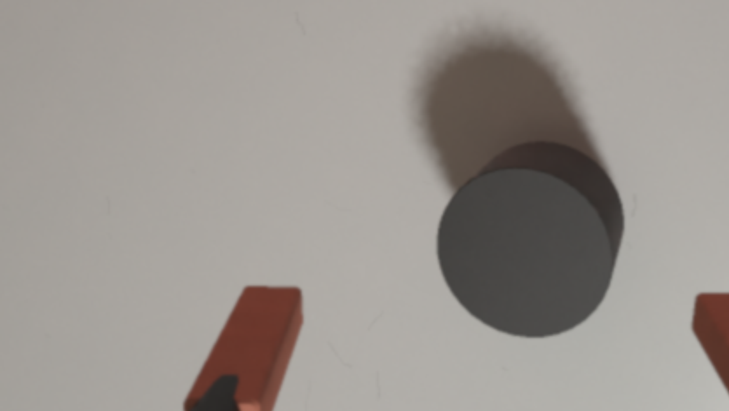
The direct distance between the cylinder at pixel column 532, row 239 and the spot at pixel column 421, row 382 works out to 0.111 m.
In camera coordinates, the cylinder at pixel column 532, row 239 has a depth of 0.244 m.
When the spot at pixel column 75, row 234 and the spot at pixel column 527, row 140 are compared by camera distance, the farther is the spot at pixel column 75, row 234.
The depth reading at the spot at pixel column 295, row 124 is 0.317 m.
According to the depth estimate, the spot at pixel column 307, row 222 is 0.328 m from the camera.
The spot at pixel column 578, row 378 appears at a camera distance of 0.296 m.
